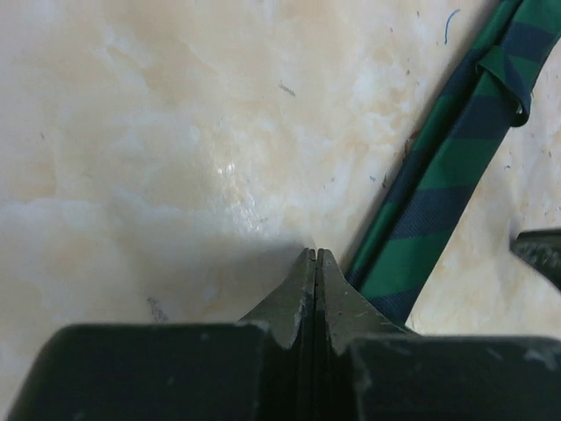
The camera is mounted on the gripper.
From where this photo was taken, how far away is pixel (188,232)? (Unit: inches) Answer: 5.1 in
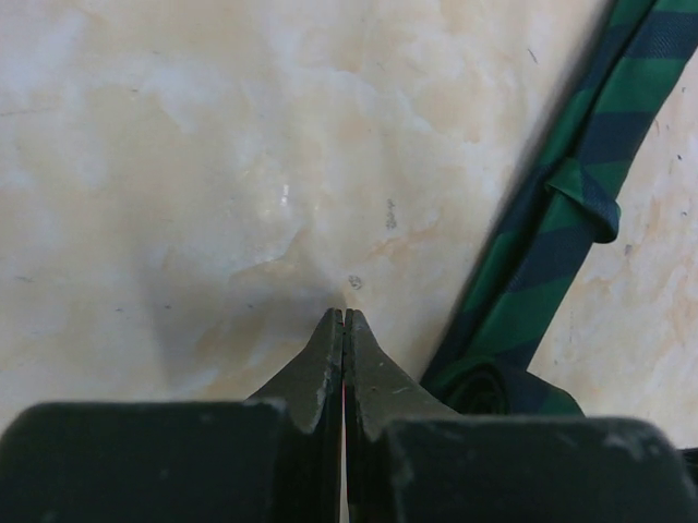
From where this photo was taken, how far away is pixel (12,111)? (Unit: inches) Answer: 4.0 in
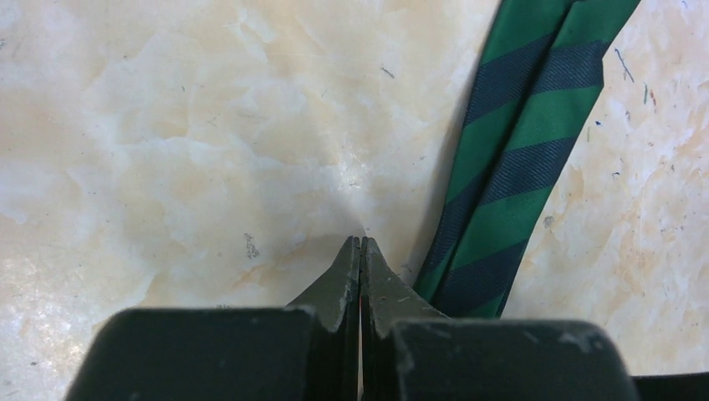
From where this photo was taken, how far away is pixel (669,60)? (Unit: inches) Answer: 8.7 in
